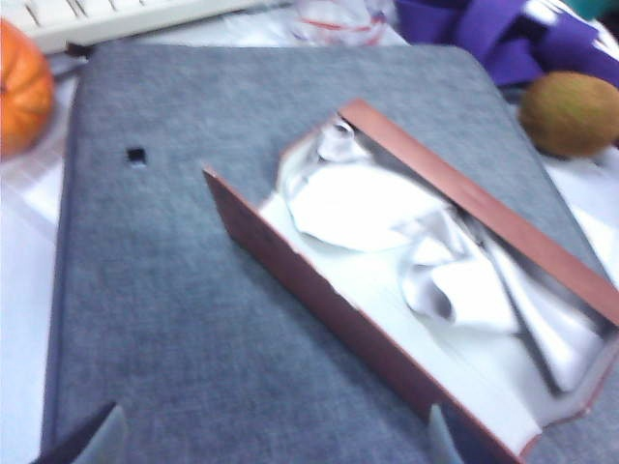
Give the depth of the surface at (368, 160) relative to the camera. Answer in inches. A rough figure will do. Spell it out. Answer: Eight inches
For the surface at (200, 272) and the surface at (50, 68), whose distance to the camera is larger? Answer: The surface at (50, 68)
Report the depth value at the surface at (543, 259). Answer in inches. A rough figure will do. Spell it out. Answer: Seven inches
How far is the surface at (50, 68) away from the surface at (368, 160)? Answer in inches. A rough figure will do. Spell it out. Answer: Eight inches
